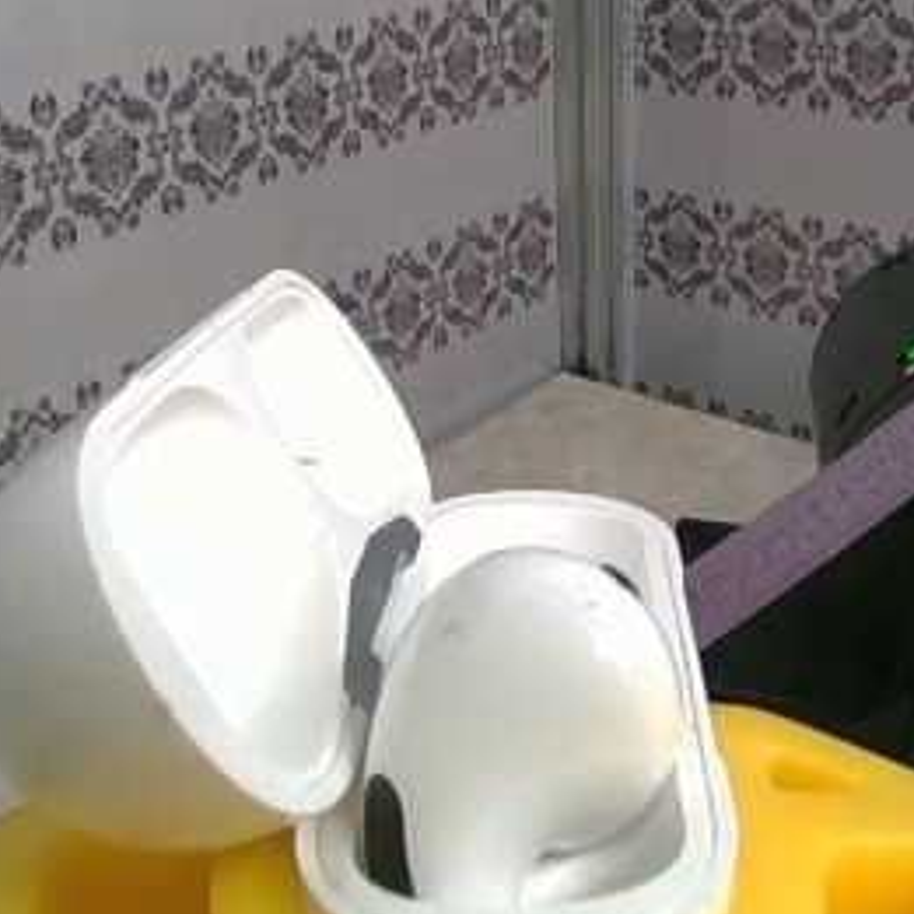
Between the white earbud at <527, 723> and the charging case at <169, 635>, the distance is 17 millimetres.
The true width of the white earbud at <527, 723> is 15 millimetres.
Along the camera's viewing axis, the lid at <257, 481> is 78 millimetres out.
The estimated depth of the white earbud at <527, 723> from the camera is 63 millimetres.
